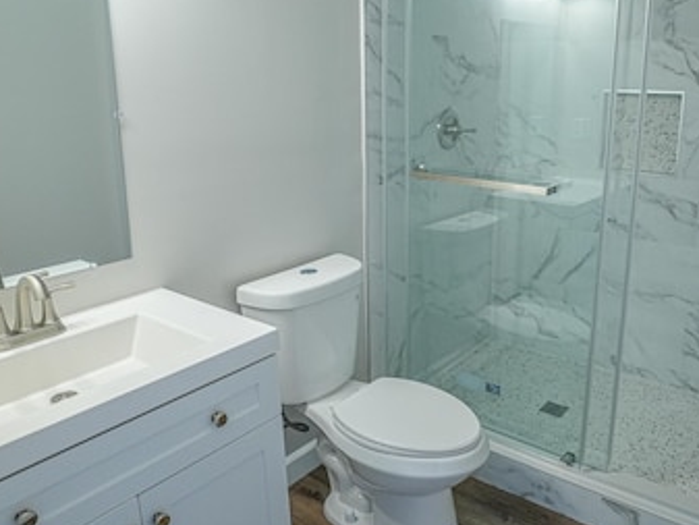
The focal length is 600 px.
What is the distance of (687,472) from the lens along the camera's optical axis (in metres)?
2.16

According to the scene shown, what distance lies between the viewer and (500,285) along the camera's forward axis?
8.41ft

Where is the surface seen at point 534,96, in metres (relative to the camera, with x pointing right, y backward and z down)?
(0.73, -2.26, -0.65)

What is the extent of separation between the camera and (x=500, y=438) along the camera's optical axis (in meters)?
2.33

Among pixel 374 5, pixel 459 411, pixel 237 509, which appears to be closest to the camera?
pixel 237 509

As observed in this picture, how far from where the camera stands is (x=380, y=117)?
242 cm

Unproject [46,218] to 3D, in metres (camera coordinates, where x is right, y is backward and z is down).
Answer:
(-0.74, -1.61, -0.11)

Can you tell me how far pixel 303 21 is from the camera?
208 centimetres

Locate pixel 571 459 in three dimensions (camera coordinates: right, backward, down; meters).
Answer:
(0.81, -2.14, 0.71)

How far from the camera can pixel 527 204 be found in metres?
2.30

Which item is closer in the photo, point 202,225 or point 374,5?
point 202,225

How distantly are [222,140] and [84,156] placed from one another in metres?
0.41

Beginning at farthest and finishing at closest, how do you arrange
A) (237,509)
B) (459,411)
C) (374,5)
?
(374,5), (459,411), (237,509)

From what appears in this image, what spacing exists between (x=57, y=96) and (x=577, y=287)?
70.1 inches

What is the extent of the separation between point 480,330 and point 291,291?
3.35 ft

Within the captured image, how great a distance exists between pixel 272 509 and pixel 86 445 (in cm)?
58

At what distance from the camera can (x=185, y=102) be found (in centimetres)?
181

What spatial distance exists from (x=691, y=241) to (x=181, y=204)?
212 cm

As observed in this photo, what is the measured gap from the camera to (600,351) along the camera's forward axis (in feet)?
8.44

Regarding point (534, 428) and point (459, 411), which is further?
point (534, 428)

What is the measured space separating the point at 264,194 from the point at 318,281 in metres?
0.35

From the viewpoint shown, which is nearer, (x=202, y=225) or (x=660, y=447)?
(x=202, y=225)

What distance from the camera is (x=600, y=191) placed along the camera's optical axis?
2021 mm
